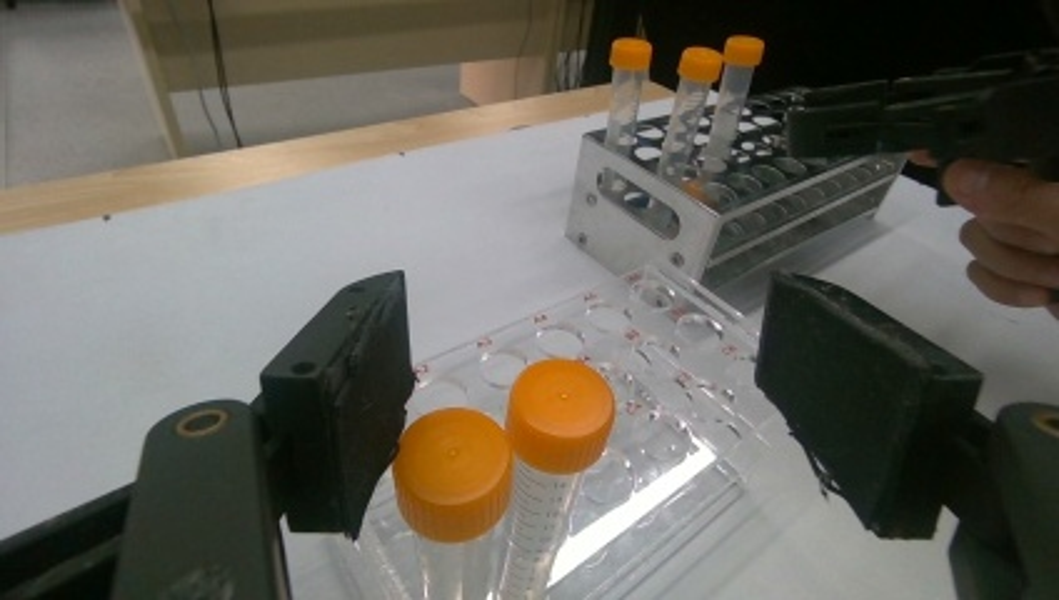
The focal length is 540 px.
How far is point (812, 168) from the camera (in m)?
0.317
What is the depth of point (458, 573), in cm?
10.9
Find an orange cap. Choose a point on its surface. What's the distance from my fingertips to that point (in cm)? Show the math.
Where the fingertips would meet: at (577, 309), depth ≈ 11.2 cm
Orange cap: at (453, 458), depth ≈ 9.2 cm
Forward = object depth − fingertip depth = 9.2 − 11.2 = -2.0 cm
Right of the fingertips ≈ -2.3 cm
Down from the fingertips ≈ 2.5 cm
Total distance = √(forward² + right² + down²) = √((-2.0)² + (-2.3)² + 2.5²) = 3.9 cm
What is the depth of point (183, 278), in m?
0.296
